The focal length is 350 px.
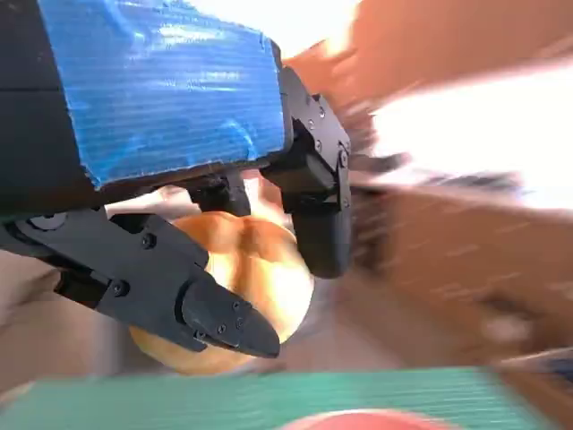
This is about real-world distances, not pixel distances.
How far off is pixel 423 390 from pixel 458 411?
0.160ft

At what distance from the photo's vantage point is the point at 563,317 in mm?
1497

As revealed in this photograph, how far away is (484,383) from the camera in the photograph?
1.606 feet

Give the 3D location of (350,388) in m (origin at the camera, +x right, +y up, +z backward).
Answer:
(0.085, -0.223, -0.456)

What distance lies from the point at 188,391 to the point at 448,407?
0.320m

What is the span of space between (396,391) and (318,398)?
0.108 meters

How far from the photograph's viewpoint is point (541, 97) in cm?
157.6

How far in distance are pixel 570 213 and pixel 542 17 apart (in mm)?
902

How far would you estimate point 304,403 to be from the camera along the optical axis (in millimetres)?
417

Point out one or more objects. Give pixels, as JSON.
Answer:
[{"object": "round golden bread roll", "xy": [235, 288]}]

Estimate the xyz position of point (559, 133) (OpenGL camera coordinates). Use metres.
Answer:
(1.200, 0.365, -1.523)

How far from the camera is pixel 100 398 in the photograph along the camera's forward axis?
0.394 m

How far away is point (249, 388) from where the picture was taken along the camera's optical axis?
1.438 ft

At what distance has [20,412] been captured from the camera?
36.4 cm

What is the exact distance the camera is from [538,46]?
1.591 m
